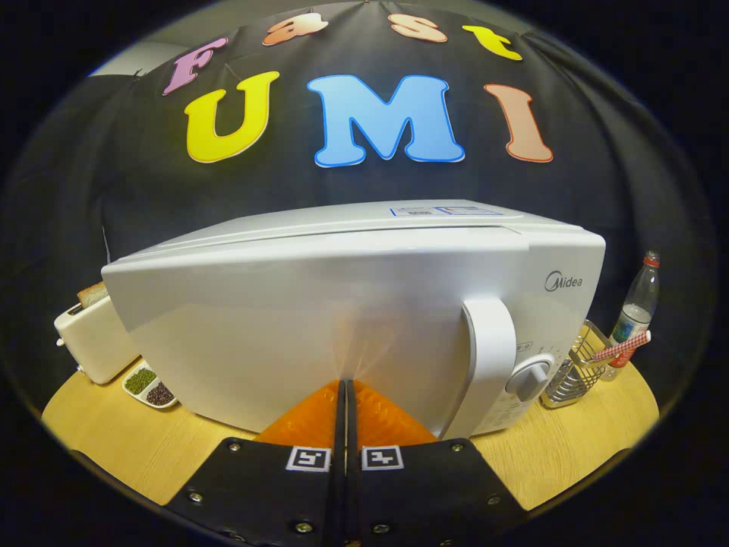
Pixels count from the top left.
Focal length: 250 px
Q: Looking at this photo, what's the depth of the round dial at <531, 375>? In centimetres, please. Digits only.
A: 12.0
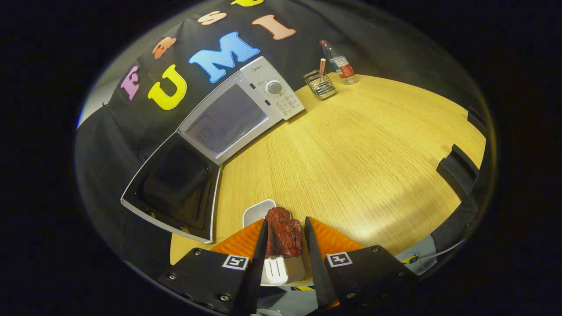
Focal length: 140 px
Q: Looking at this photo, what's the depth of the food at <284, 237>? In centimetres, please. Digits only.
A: 12.2
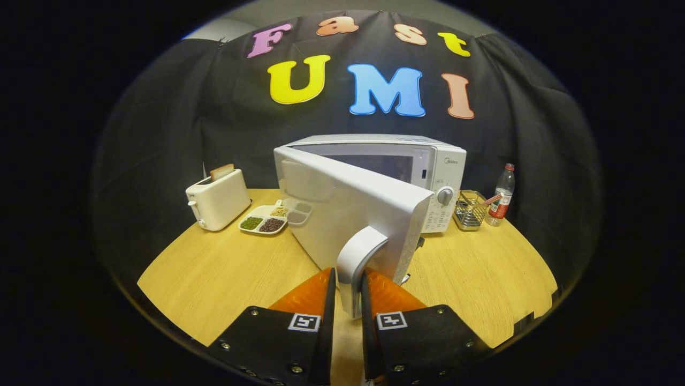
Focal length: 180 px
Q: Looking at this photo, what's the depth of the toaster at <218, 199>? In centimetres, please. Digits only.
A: 41.4
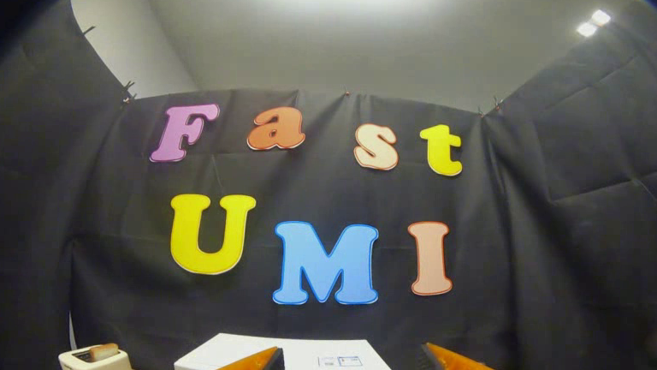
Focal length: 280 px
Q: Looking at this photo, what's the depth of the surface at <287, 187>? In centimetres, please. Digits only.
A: 97.2
